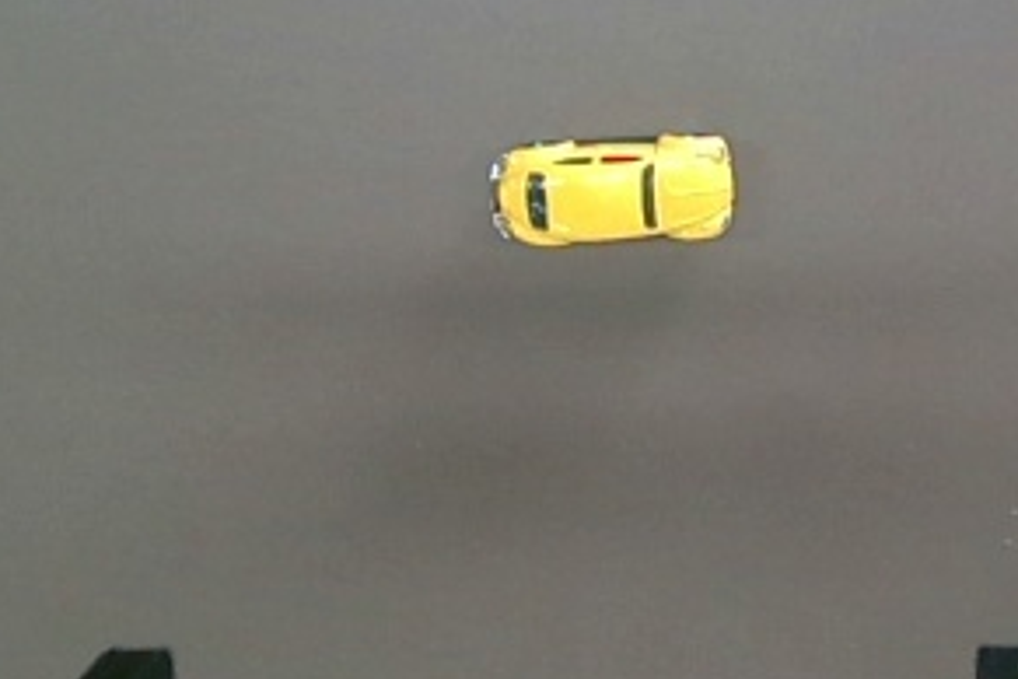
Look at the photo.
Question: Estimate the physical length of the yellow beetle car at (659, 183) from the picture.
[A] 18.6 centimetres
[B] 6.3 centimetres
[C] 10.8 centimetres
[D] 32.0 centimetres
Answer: C

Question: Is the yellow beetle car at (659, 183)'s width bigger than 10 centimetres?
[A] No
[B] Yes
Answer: A

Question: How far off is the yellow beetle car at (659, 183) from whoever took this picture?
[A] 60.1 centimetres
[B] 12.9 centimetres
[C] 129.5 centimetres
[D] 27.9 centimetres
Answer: A

